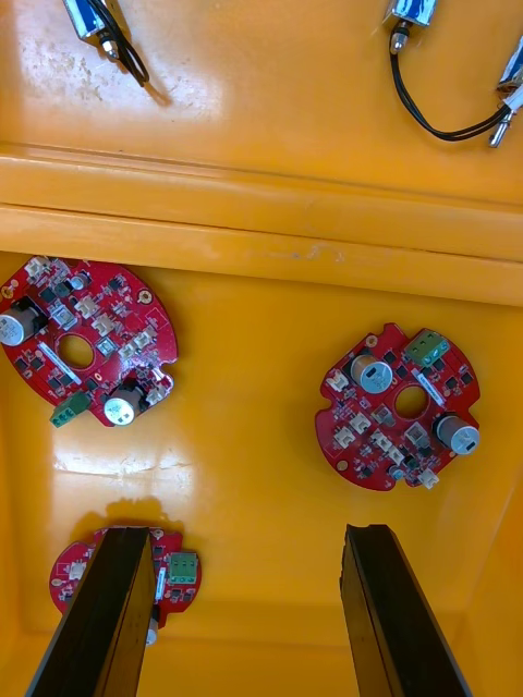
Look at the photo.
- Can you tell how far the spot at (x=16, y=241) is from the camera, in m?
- 0.141 m
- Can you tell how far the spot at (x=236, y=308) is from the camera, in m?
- 0.215 m
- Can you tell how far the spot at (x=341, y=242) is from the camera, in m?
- 0.142 m
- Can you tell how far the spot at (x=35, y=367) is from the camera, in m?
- 0.221 m
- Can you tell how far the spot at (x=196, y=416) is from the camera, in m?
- 0.236 m
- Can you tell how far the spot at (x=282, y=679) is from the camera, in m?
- 0.282 m
